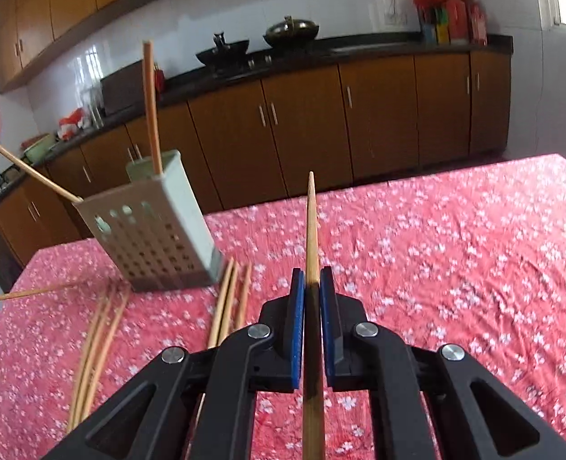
Using depth, how far is the spot at pixel (175, 396) from the tablecloth at (471, 275)? I need it in m. Digits only.
0.281

Depth reading at the cabinets at (381, 121)? I need it in m. Digits only.
1.329

What distance separates the tablecloth at (471, 275) from the camera? I need it in m. Digits only.
0.236

Estimate the distance between the camera and the spot at pixel (175, 396). I need it in m. Digits only.
0.060

What is the distance between the cabinets at (381, 121) and the spot at pixel (438, 171), measured point to point? I need it in m. Digits only.
0.526

Can you measure the spot at pixel (479, 16) to the spot at pixel (389, 395)? I need it in m. Digits only.
1.950

Camera distance of the spot at pixel (505, 202)? I need it in m. Digits only.
0.302

Which is nearest the camera out of the spot at pixel (333, 262) and the spot at pixel (479, 16)?
spot at pixel (333, 262)

